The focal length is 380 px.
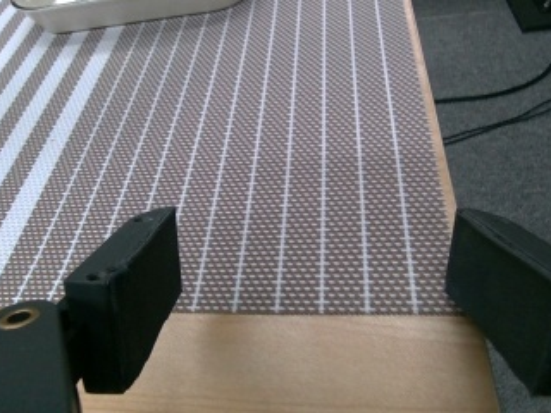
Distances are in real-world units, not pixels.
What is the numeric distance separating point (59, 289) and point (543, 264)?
13.6 cm

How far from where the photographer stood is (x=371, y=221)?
11.9 cm

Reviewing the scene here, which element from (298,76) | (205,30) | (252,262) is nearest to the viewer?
(252,262)

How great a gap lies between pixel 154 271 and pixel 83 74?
0.160m

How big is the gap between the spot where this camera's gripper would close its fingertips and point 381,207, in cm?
2.6

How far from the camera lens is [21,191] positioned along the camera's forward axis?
157mm

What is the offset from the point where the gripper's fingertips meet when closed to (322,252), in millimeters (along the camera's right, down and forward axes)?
(4, 8, 4)

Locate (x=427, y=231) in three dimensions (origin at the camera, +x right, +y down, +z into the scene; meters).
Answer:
(0.047, 0.008, 0.113)

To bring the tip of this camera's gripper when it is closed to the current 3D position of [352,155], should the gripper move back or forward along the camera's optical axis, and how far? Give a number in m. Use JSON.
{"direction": "forward", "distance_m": 0.022}

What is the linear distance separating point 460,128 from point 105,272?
1.036 meters

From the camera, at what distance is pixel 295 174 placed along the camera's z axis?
0.135 metres

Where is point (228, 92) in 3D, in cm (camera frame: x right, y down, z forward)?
(-2.1, -5.1, 16.7)

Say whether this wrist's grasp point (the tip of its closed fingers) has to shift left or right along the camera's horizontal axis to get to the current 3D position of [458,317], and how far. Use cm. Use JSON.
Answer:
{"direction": "right", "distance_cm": 3.8}

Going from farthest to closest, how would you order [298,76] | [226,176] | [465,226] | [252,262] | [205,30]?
[205,30] → [298,76] → [226,176] → [252,262] → [465,226]

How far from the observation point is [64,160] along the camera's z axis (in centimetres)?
16.2

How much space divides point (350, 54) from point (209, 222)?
99 mm

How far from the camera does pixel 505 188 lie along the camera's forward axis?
0.830 m

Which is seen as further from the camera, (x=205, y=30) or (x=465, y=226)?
(x=205, y=30)

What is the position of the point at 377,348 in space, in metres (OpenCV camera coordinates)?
(0.027, 0.037, 0.098)

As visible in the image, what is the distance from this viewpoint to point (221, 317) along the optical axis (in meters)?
0.111

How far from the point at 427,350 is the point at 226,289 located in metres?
0.059

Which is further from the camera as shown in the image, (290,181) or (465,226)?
(290,181)

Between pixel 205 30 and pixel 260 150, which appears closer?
pixel 260 150

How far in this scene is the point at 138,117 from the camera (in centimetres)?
16.9

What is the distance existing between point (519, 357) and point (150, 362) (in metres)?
0.091

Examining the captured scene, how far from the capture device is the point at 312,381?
0.318 feet

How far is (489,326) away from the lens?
74 mm
